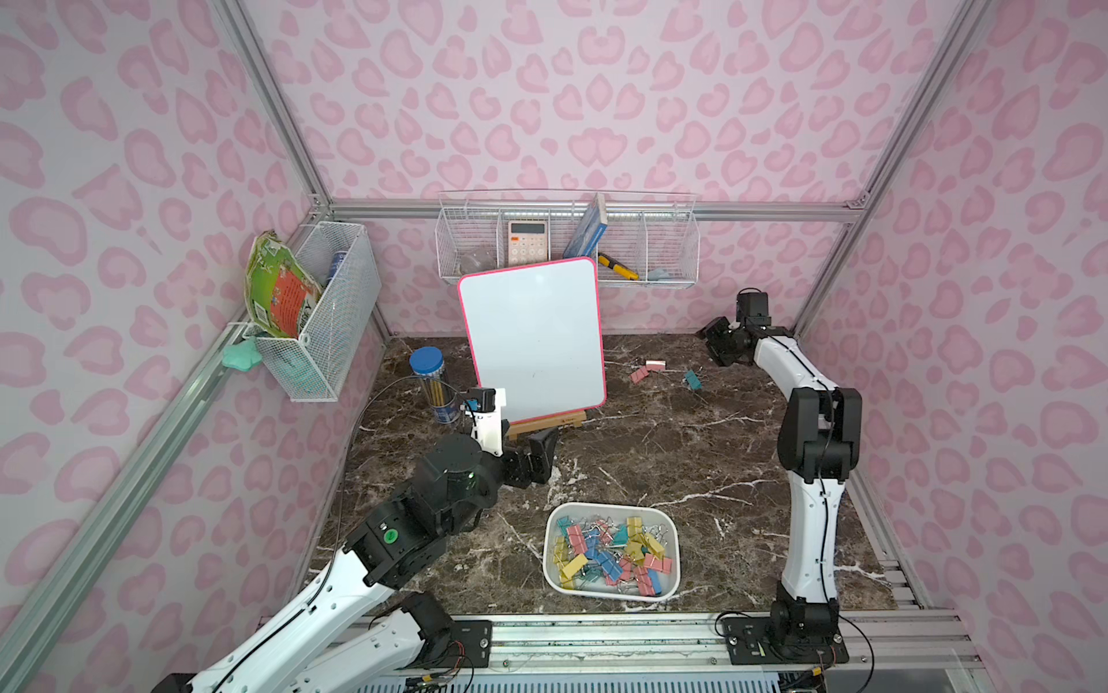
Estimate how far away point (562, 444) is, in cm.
100.9
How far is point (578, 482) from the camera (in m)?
0.95
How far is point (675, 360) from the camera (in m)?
1.17
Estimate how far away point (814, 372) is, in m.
0.68
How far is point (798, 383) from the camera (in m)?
0.66
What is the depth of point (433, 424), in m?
1.05
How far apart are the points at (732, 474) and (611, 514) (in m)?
0.30
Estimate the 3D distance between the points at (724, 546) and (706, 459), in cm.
18.9
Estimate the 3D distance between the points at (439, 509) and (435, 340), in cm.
83.3
